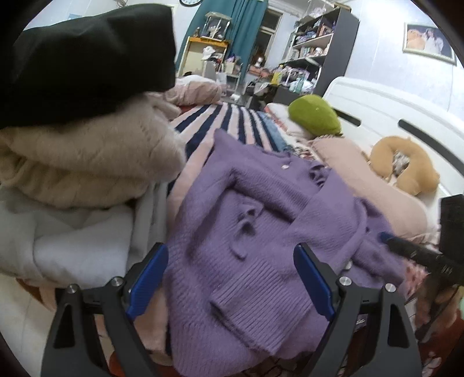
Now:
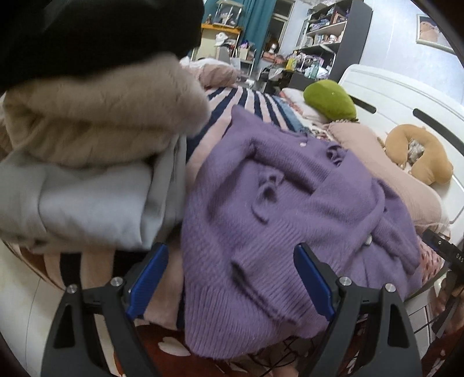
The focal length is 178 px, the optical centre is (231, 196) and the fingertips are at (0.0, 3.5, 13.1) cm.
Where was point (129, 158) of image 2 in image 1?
[110, 203]
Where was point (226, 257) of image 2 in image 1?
[205, 296]
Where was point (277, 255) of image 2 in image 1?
[252, 293]
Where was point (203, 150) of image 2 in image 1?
[185, 181]
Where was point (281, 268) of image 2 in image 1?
[256, 303]
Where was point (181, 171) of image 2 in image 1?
[162, 210]
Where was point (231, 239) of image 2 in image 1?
[210, 277]
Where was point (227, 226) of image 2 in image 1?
[206, 265]
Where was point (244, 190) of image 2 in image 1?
[223, 225]
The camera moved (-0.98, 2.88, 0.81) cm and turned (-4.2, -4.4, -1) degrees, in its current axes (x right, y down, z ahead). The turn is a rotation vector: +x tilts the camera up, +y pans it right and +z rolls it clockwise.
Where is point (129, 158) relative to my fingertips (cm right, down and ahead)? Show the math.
In image 1: (110, 203)
Lens distortion: too large to triangulate
Estimated depth ≈ 14.3 cm
Right of the camera ≈ -9.4 cm
Down from the camera ≈ -3.5 cm
From the fingertips = (right, down, depth) - fingertips = (-9.4, -3.5, 14.3) - (0.0, 3.5, 13.1) = (-9.4, -7.0, 1.2) cm
Between the fingers? no
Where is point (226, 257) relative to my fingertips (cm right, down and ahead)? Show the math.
In image 1: (205, 296)
Lens distortion: too large to triangulate
Estimated depth ≈ 14.3 cm
Right of the camera ≈ -0.4 cm
Down from the camera ≈ 5.2 cm
From the fingertips = (right, down, depth) - fingertips = (-0.4, 5.2, 14.3) - (0.0, 3.5, 13.1) = (-0.4, 1.7, 1.2) cm
Between the fingers? no
